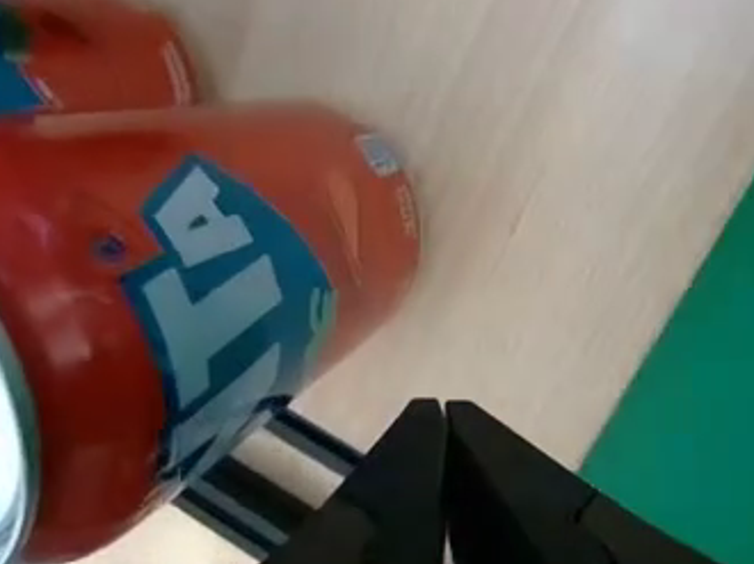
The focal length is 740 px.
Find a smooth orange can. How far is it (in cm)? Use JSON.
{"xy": [30, 304], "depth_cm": 8.5}
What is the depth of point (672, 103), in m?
0.156
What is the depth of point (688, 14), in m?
0.150
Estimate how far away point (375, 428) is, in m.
0.203
